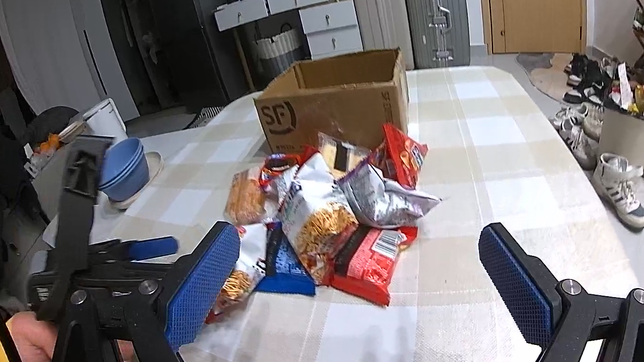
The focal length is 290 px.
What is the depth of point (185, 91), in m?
2.16
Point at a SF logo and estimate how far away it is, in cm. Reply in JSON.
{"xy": [277, 116], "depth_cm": 39.4}
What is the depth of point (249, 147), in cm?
49.3
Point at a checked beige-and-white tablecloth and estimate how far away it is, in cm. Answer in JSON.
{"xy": [488, 119], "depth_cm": 42.5}
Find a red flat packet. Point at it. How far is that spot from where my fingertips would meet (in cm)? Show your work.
Where the fingertips would meet: pixel (361, 224), depth ≈ 12.9 cm
Red flat packet: pixel (370, 261), depth ≈ 23.2 cm
Forward = object depth - fingertip depth = 23.2 - 12.9 = 10.3 cm
Right of the fingertips ≈ 0.8 cm
Down from the fingertips ≈ 6.3 cm
Distance = sqrt(forward^2 + right^2 + down^2) = sqrt(10.3^2 + 0.8^2 + 6.3^2) = 12.1 cm
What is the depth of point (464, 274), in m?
0.22
